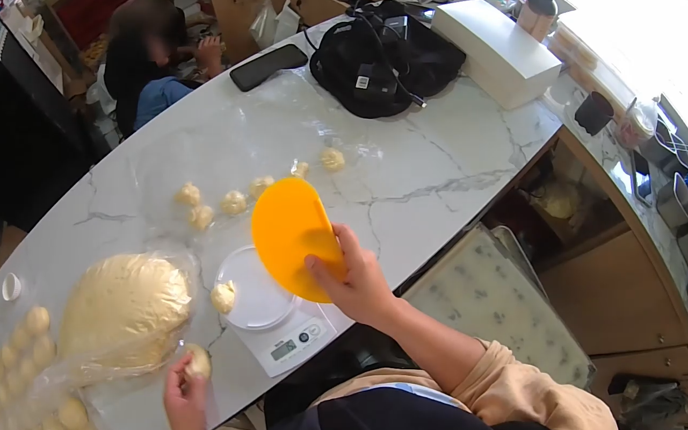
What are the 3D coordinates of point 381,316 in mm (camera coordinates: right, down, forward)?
(41, 110, 348)

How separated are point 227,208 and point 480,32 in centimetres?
65.9

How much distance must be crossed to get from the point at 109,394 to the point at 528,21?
3.917 feet

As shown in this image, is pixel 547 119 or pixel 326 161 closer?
pixel 326 161

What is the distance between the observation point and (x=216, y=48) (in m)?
0.967

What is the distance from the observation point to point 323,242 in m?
0.352

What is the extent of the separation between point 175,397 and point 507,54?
0.886 m

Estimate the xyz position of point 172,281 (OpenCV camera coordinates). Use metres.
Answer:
(-0.261, 0.097, 0.451)

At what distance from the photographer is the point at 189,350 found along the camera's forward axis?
1.386 feet

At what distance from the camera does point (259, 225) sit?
1.193 feet

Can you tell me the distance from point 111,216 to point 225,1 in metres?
0.910

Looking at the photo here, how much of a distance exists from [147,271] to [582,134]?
3.173 feet

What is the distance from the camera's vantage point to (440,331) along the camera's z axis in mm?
353

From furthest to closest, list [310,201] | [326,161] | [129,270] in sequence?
[326,161]
[129,270]
[310,201]

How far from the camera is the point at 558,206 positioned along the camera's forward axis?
37.06 inches

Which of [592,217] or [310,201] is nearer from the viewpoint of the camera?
[310,201]

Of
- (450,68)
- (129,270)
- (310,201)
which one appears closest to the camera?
(310,201)

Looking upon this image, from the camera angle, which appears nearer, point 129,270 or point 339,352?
point 129,270

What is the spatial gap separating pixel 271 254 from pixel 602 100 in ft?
2.721

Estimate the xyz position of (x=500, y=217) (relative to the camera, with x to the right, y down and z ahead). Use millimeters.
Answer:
(610, -4, 1193)

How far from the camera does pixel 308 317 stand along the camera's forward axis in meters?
0.456

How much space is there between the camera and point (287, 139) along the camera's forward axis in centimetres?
58.9

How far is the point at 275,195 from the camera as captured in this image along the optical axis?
0.344 m
